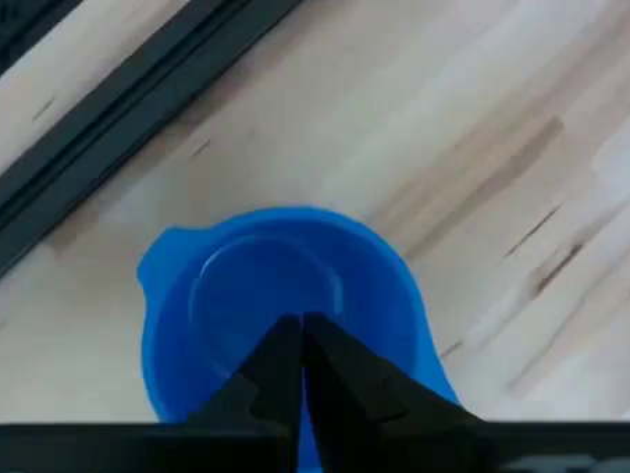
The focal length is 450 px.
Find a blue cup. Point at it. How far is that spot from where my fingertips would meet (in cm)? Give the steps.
Where the fingertips would meet: pixel (300, 334), depth ≈ 11.0 cm
Blue cup: pixel (292, 259), depth ≈ 16.1 cm
Forward = object depth - fingertip depth = 16.1 - 11.0 = 5.1 cm
Right of the fingertips ≈ 0.2 cm
Down from the fingertips ≈ -1.8 cm
Distance = √(forward² + right² + down²) = √(5.1² + 0.2² + (-1.8)²) = 5.4 cm
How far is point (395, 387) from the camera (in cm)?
6.7
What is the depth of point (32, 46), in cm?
14.0
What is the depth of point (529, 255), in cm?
18.2
